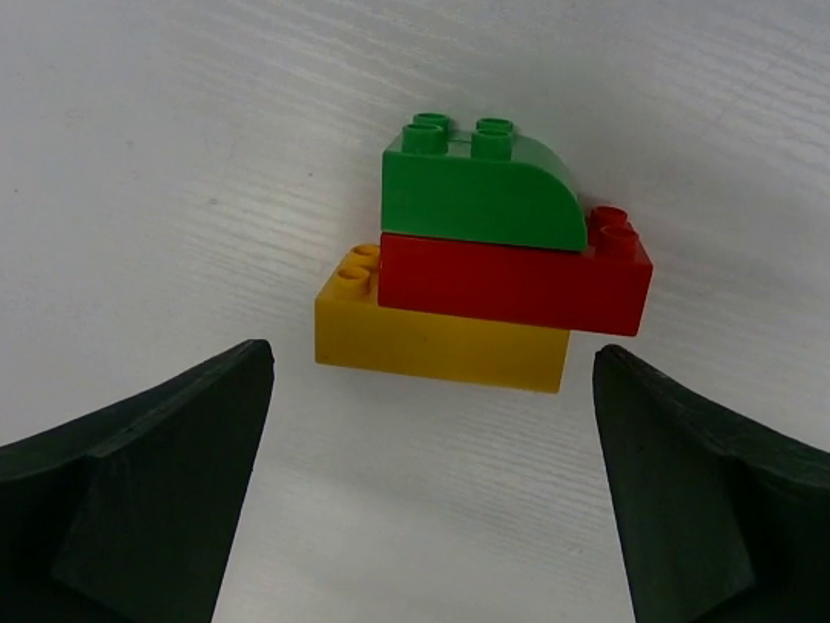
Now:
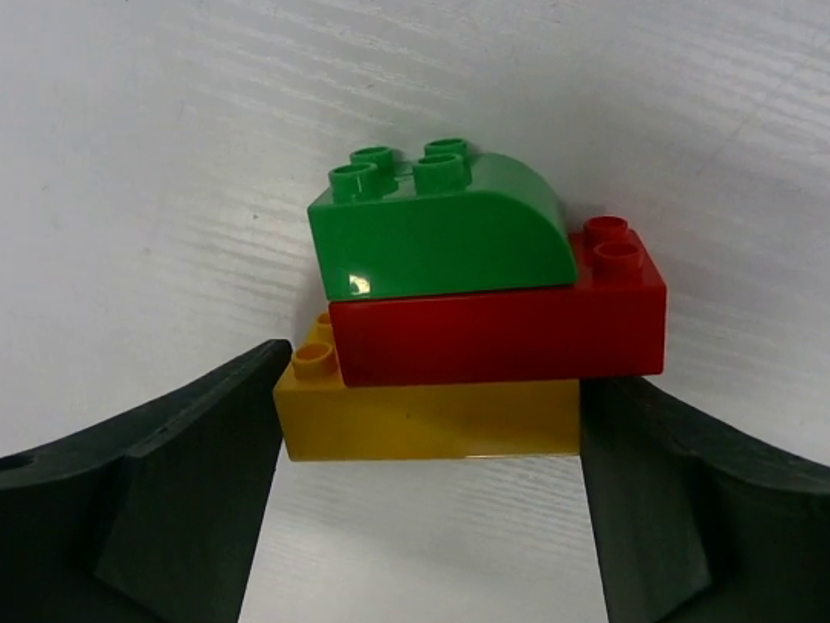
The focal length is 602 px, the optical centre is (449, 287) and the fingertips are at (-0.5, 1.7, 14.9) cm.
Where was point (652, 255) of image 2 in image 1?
[642, 241]
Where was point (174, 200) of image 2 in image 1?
[241, 157]
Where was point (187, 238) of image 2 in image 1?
[250, 192]
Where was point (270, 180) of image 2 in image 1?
[326, 144]
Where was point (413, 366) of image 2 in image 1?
[445, 297]
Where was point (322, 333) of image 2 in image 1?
[361, 262]
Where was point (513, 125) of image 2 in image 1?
[534, 106]
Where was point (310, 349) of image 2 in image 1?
[351, 271]
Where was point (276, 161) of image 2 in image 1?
[332, 128]
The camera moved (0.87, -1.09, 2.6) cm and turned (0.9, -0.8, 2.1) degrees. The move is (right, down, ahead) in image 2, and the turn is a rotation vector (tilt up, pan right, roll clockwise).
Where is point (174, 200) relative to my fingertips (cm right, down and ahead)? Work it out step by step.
Match in image 1: (241, 157)
Lens distortion: small
Corrected for the turn = (241, 157) rotated by (-0.9, 0.8, -2.1) degrees = (247, 175)
Parallax in x = 247 - 174 = 73 px
Pixels from centre = 247 - 449 = -202 px
Depth = (focal length * move right - pixels from centre * move ahead) / parallax = (602 * 0.87 - (-202) * 2.6) / 73 = (523.74 - (-525.2)) / 73 = 1048.94 / 73 = 14.4 cm
Right of the camera = (x - centre x) * depth / focal length = (174 - 449) * 14.4 / 602 = -6.6 cm
Down from the camera = (y - centre y) * depth / focal length = (200 - 287) * 14.4 / 602 = -2.1 cm
From the fingertips = (right, down, depth) - fingertips = (-6.6, -2.1, 14.4) - (-0.5, 1.7, 14.9) = (-6.1, -3.8, -0.5) cm
Would closing now pinch that exact spot? no
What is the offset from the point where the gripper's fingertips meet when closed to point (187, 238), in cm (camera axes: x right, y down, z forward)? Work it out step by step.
Match in image 1: (250, 192)
Lens distortion: small
Corrected for the turn = (250, 192) rotated by (-0.9, 0.8, -2.1) degrees = (257, 209)
Parallax in x = 257 - 187 = 70 px
Pixels from centre = 257 - 449 = -192 px
Depth = (focal length * move right - pixels from centre * move ahead) / parallax = (602 * 0.87 - (-192) * 2.6) / 70 = (523.74 - (-499.2)) / 70 = 1022.94 / 70 = 14.6 cm
Right of the camera = (x - centre x) * depth / focal length = (187 - 449) * 14.6 / 602 = -6.4 cm
Down from the camera = (y - centre y) * depth / focal length = (238 - 287) * 14.6 / 602 = -1.2 cm
From the fingertips = (right, down, depth) - fingertips = (-6.4, -1.2, 14.6) - (-0.5, 1.7, 14.9) = (-5.9, -2.9, -0.3) cm
Would closing now pinch that exact spot? no
